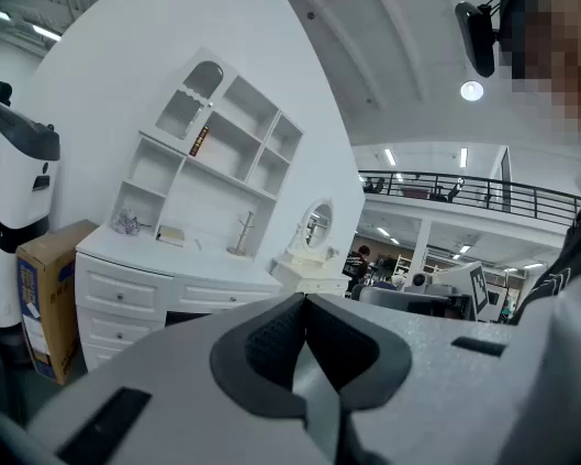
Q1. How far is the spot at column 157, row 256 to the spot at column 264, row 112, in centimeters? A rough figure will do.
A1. Close to 108 centimeters.

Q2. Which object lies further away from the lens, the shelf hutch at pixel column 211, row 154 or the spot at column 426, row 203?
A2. The spot at column 426, row 203 sits farther back.

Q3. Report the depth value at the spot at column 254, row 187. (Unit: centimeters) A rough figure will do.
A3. Roughly 100 centimeters.

